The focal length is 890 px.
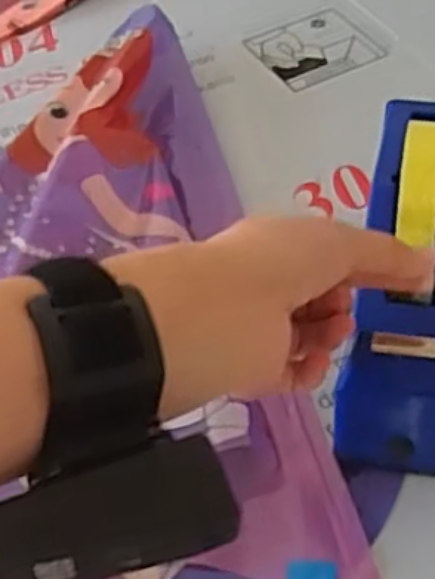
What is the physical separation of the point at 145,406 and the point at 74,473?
29mm

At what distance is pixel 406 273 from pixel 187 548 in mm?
169

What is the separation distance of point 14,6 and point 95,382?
645mm

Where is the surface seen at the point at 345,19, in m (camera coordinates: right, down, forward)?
(0.111, -0.232, 0.770)

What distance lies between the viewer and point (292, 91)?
2.376 feet

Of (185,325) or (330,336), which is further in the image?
(330,336)

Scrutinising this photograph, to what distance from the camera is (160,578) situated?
1.456ft

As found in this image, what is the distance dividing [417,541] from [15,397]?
25.2 centimetres

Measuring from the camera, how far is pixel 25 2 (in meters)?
0.839

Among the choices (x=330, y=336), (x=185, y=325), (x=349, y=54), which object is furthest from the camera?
(x=349, y=54)

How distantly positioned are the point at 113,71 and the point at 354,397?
1.151 ft

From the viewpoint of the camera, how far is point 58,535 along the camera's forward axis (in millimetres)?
260

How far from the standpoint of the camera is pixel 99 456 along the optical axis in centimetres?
27.1

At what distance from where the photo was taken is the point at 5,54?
31.28 inches

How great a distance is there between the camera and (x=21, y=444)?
26.5cm

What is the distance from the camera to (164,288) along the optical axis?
292mm

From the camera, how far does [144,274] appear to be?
0.293 metres

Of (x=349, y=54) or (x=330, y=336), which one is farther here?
(x=349, y=54)

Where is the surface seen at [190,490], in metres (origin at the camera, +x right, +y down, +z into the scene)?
(-0.008, 0.061, 0.272)

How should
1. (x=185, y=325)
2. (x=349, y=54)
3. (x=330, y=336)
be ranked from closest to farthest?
1. (x=185, y=325)
2. (x=330, y=336)
3. (x=349, y=54)

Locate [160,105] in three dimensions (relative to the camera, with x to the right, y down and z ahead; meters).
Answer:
(-0.043, -0.143, 0.718)

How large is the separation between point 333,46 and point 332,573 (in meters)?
0.464
